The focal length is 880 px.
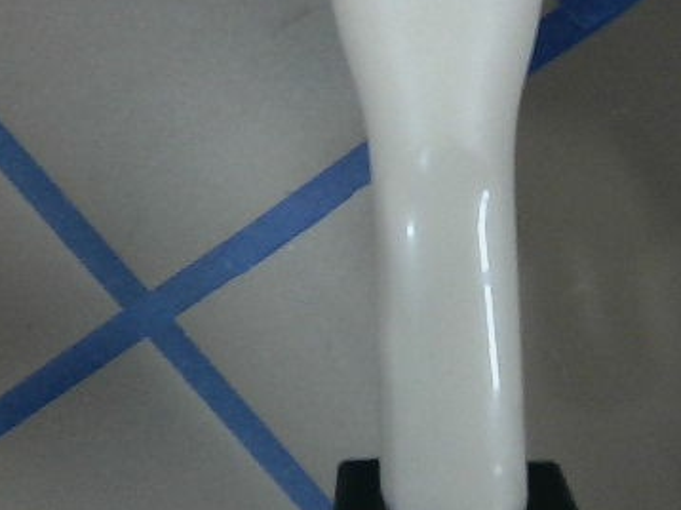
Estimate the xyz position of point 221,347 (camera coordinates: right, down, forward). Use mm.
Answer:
(-33, 25, 249)

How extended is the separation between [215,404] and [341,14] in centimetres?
15.1

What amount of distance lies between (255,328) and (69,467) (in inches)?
3.04

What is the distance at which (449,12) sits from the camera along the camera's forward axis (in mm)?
127

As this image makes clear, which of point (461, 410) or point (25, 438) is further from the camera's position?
point (25, 438)

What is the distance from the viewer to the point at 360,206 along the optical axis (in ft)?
0.744

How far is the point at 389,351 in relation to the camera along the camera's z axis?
0.441ft

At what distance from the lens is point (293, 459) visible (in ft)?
0.859

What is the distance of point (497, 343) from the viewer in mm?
129

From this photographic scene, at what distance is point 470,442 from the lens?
0.426 ft

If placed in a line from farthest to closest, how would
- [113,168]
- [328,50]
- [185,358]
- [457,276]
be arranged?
[185,358]
[113,168]
[328,50]
[457,276]

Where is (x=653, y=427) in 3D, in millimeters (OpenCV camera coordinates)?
(86, 47, 241)

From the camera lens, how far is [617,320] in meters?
0.229

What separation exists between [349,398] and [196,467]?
5.2 cm

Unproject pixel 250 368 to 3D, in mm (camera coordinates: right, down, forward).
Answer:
(-25, 31, 251)

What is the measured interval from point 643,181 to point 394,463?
0.377 ft

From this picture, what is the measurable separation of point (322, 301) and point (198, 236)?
0.037 metres

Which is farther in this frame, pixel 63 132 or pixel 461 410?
pixel 63 132

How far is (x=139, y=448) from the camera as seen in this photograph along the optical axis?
0.267 meters

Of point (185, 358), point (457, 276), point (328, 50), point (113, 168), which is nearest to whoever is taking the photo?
point (457, 276)

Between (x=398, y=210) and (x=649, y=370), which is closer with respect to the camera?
(x=398, y=210)

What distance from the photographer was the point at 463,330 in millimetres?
129

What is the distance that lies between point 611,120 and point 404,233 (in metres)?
0.100
